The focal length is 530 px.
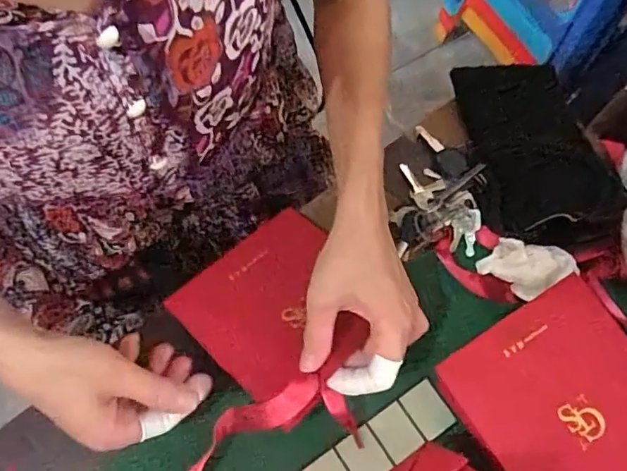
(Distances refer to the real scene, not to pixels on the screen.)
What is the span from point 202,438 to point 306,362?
104 millimetres

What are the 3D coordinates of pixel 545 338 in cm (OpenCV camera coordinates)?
(17.7, 7.8, 40.2)

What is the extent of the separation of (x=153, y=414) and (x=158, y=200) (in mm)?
155

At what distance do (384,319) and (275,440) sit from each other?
138 millimetres

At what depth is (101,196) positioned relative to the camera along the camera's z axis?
0.368 meters

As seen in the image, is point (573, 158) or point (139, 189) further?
point (573, 158)

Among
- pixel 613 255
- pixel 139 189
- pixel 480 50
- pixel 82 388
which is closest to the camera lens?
pixel 82 388

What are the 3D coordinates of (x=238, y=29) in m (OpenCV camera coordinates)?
(-0.044, -0.121, 0.312)

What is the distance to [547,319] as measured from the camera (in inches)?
15.96

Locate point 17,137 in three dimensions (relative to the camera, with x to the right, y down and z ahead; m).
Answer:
(-0.160, -0.053, 0.286)

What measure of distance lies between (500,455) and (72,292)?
392 mm

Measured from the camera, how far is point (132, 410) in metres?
0.360

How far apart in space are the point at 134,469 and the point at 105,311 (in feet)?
0.577

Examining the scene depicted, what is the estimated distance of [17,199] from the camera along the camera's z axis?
1.165 feet

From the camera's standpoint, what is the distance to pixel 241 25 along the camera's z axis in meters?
0.312

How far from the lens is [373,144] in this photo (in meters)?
0.395

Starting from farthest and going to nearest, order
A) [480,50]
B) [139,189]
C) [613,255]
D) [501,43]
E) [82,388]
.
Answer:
[480,50], [501,43], [613,255], [139,189], [82,388]

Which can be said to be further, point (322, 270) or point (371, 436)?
point (371, 436)

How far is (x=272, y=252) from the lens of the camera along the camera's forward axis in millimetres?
453

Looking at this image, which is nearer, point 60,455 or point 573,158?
point 60,455

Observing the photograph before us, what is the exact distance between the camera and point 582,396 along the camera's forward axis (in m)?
0.388

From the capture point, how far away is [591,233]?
0.481 meters

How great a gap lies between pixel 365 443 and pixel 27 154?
30.9 cm
